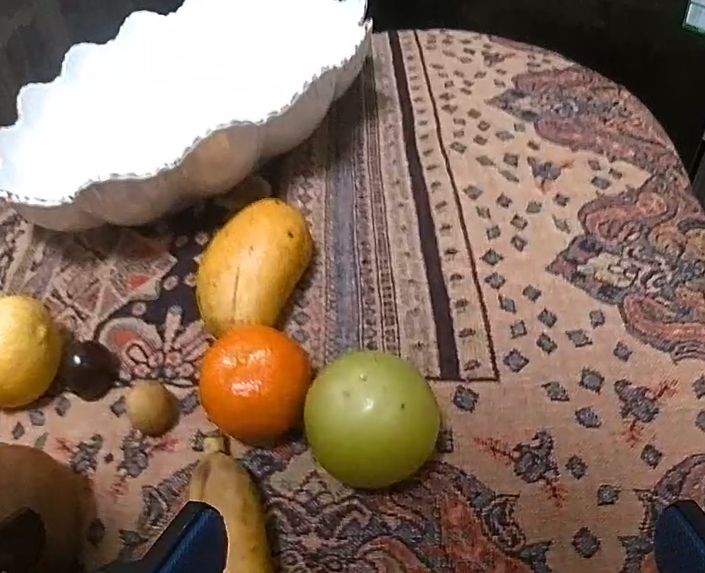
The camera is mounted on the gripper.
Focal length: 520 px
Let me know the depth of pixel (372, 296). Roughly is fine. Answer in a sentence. The z-distance from the camera to pixel (372, 296) is 10 inches.
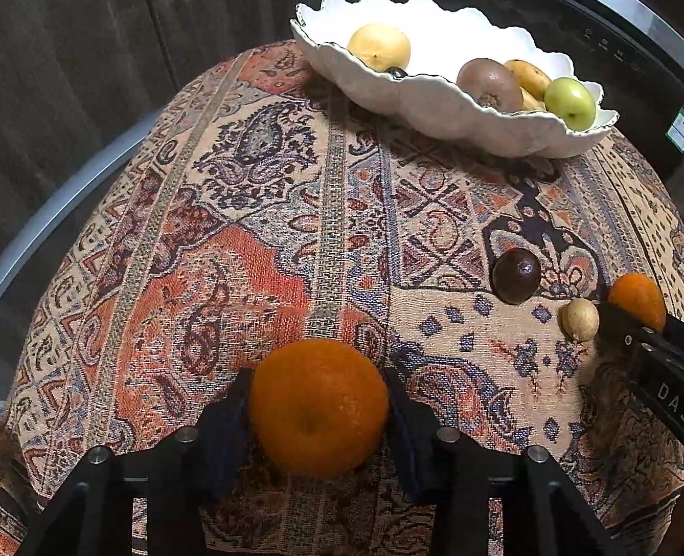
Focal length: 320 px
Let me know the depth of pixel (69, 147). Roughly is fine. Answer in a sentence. The z-distance from the camera to pixel (69, 147) is 9 inches.
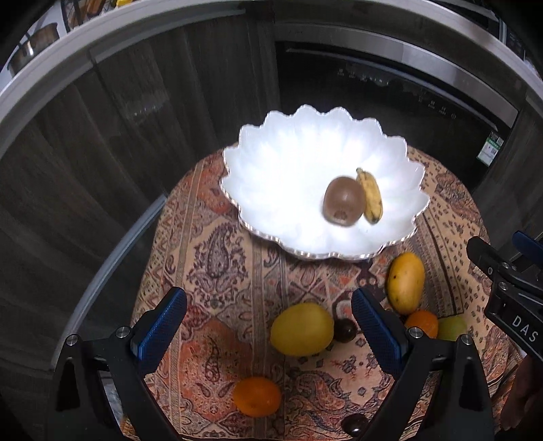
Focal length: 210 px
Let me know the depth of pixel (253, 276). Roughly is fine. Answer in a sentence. The z-distance from the camera to pixel (253, 276) is 10 inches.
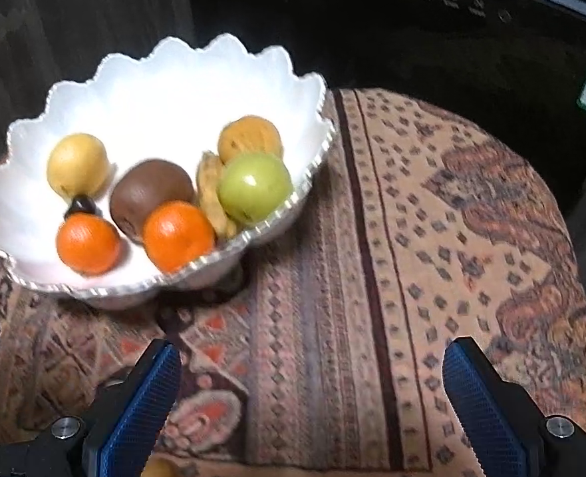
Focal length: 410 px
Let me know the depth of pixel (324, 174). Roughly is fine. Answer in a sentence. The z-distance from the camera to pixel (324, 174) is 13 inches.
